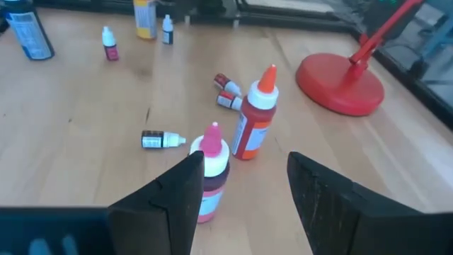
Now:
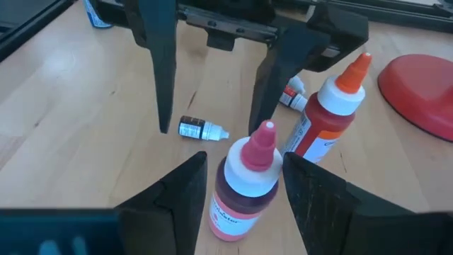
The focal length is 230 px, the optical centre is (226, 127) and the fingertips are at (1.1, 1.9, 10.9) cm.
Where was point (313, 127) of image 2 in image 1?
[249, 121]
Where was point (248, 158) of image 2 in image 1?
[204, 149]
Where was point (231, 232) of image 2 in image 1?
[203, 212]
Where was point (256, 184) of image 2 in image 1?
[212, 167]
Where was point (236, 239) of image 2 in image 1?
[208, 218]
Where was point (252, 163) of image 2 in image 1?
[208, 152]
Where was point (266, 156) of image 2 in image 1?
[216, 146]
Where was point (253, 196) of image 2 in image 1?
[212, 176]
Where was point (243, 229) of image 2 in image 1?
[212, 207]
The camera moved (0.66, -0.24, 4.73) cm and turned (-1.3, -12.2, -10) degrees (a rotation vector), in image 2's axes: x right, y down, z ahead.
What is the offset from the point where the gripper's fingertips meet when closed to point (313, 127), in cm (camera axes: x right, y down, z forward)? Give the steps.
Match in image 1: (249, 121)
Lens distortion: small
With the camera's turn undone = (249, 121) rotated by (1.3, 12.2, 10) degrees = (301, 124)
Disparity in x = 301 - 313 = -12 px
Pixels from centre = 301 - 226 = 75 px
Depth = (focal length * move right - pixels from centre * move ahead) / disparity = (230 * 0.66 - 75 * 4.73) / (-12) = (151.8 - 354.75) / (-12) = -202.95 / (-12) = 16.9 cm
Right of the camera = (x - centre x) * depth / focal length = (313 - 226) * 16.9 / 230 = 6.4 cm
Down from the camera = (y - centre y) * depth / focal length = (127 - 127) * 16.9 / 230 = 0.0 cm
From the fingertips = (right, down, depth) - fingertips = (6.4, 0.0, 16.9) - (1.1, 1.9, 10.9) = (5.3, -1.9, 6.0) cm
Would closing now pinch that exact spot? no
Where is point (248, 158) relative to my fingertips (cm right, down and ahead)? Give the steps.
Match in image 1: (204, 149)
Lens distortion: small
With the camera's turn undone = (204, 149) rotated by (1.3, 12.2, 10) degrees = (250, 144)
Disparity in y = 144 - 158 = -14 px
Pixels from centre = 144 - 127 = 17 px
Depth = (focal length * move down - pixels from centre * move ahead) / disparity = (230 * (-0.24) - 17 * 4.73) / (-14) = (-55.2 - 80.41) / (-14) = -135.61 / (-14) = 9.7 cm
Right of the camera = (x - centre x) * depth / focal length = (248 - 226) * 9.7 / 230 = 0.9 cm
Down from the camera = (y - centre y) * depth / focal length = (158 - 127) * 9.7 / 230 = 1.3 cm
From the fingertips = (right, down, depth) - fingertips = (0.9, 1.3, 9.7) - (1.1, 1.9, 10.9) = (-0.2, -0.6, -1.2) cm
Would closing now pinch that exact spot? yes
